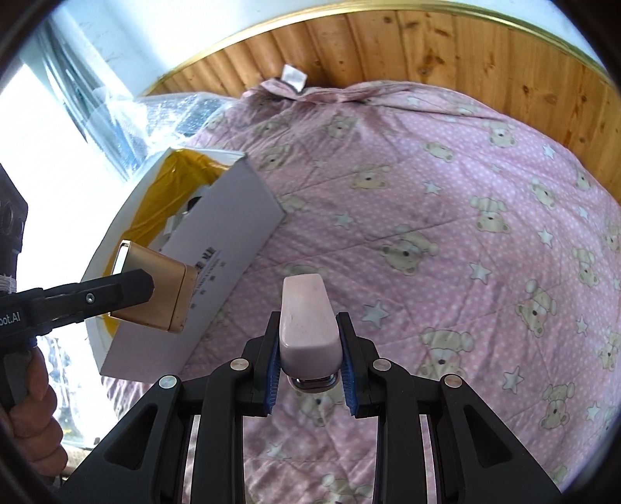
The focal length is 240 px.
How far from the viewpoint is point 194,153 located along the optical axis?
11.90 inches

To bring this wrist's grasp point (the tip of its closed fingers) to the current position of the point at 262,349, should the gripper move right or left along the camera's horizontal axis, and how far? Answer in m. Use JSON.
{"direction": "left", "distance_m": 0.019}

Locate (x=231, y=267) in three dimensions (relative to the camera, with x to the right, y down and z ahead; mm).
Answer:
(-95, 14, 286)

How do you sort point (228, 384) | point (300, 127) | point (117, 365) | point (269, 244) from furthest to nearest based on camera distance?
point (300, 127) → point (269, 244) → point (117, 365) → point (228, 384)

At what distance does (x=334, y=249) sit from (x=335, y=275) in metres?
0.035

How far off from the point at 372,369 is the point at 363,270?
194 mm

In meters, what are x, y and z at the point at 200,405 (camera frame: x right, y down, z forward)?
(-0.036, 0.050, 0.063)

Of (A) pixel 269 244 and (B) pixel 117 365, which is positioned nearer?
(B) pixel 117 365

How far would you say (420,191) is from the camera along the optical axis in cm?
28.4

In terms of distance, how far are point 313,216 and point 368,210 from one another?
0.074 metres

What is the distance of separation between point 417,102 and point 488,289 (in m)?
0.325

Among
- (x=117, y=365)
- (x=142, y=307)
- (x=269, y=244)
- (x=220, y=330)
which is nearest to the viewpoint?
(x=142, y=307)

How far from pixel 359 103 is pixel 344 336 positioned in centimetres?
45.2

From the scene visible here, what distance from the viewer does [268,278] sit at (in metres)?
0.298

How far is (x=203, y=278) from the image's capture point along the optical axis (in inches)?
10.04

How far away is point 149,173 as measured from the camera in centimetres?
32.8

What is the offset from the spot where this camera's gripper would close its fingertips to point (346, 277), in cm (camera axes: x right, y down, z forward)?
(4.2, -1.4, 13.5)

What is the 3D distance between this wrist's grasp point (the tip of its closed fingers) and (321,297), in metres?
0.027

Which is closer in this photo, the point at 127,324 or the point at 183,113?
the point at 127,324

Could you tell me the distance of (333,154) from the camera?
1.202 ft

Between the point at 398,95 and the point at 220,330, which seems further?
the point at 398,95

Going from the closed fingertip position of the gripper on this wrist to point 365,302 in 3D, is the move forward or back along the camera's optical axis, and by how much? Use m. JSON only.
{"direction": "forward", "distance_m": 0.114}

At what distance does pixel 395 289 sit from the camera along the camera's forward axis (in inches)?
9.45

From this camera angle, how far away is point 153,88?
639 mm

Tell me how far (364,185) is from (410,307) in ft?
0.592

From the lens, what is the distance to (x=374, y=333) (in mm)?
226

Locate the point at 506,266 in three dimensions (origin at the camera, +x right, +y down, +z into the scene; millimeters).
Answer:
(224, 11, 201)
